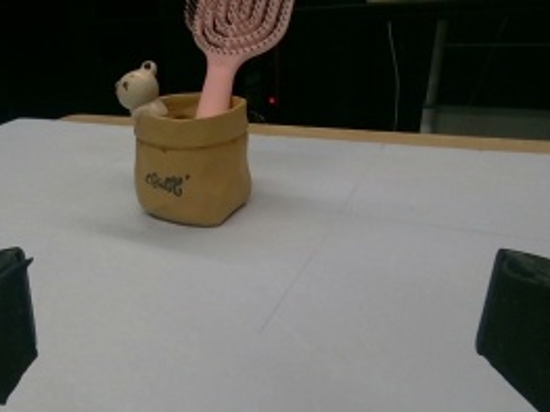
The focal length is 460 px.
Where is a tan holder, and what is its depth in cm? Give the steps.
Pixel: (191, 151)
Endpoints: (136, 159), (245, 159)
Size in pixels = 245 - 136 = 109 px
Real size ≈ 7.5 cm
Depth = focal length × real size / size in pixels = 460 × 7.5 / 109 = 31.7 cm
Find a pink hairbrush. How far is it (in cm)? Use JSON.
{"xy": [237, 26], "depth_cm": 32.8}
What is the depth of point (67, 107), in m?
1.596
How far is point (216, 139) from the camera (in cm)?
28.9
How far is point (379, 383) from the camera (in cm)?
18.7
